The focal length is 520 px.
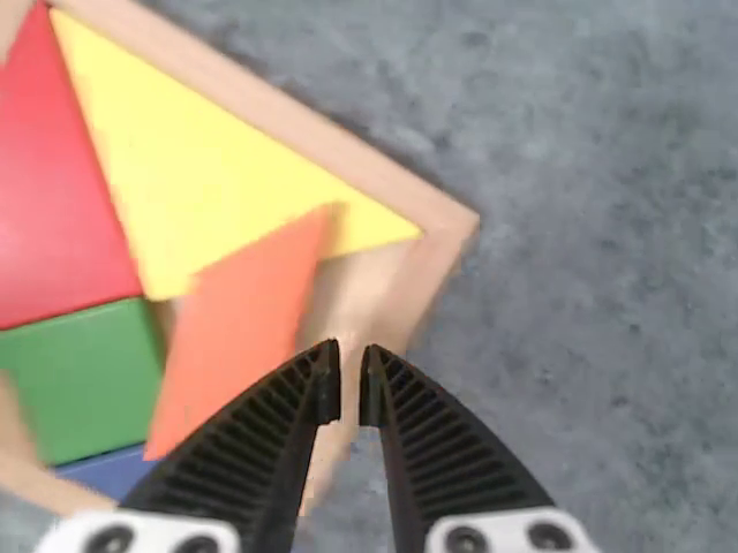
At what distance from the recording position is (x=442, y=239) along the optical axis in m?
0.130

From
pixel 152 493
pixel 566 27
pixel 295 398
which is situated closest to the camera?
pixel 152 493

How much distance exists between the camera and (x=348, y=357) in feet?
0.454

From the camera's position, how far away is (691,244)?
0.484ft

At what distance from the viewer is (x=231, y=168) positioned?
4.85 inches

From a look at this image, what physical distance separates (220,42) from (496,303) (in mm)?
98

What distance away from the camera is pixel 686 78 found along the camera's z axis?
0.463ft

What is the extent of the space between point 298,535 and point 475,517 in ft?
0.294

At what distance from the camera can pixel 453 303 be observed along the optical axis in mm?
143

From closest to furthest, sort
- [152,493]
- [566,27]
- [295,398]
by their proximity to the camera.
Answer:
1. [152,493]
2. [295,398]
3. [566,27]

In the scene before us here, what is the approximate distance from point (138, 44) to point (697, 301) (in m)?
0.160

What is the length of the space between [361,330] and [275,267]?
0.031 metres

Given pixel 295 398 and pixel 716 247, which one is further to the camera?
pixel 716 247

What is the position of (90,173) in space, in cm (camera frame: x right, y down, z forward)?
(-6.7, -2.4, 12.0)

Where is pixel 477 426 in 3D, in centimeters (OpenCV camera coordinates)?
(1.8, 2.8, 9.8)

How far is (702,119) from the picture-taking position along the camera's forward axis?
0.470ft

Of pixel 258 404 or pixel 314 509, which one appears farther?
pixel 314 509

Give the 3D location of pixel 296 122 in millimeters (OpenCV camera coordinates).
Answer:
(-20, -37, 123)

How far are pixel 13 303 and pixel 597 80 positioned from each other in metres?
0.156

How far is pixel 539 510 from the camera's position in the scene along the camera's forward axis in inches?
3.05

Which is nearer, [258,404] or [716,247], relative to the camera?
[258,404]

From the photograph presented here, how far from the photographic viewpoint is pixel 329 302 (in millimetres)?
137

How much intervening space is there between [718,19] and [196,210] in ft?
0.481
